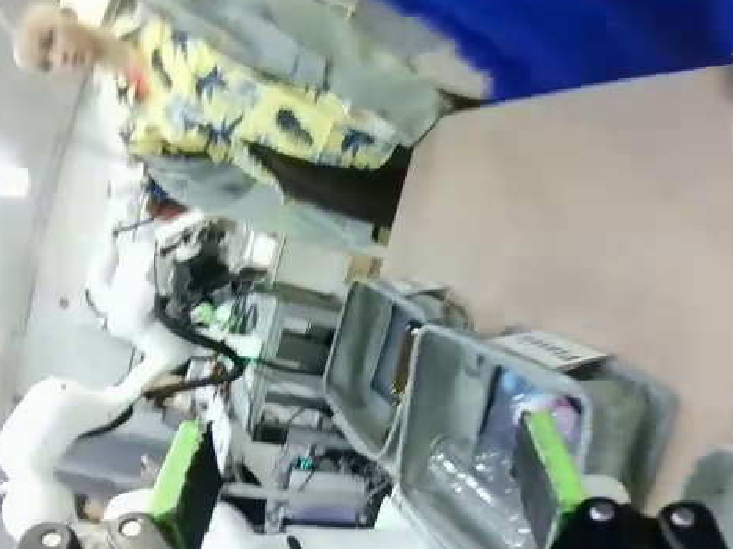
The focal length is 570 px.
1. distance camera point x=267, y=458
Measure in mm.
2569 millimetres
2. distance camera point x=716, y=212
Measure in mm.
440 millimetres
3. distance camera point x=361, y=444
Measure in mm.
808 millimetres
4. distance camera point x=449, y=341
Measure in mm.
673 millimetres
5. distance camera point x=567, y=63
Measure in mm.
650 millimetres
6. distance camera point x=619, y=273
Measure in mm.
540 millimetres
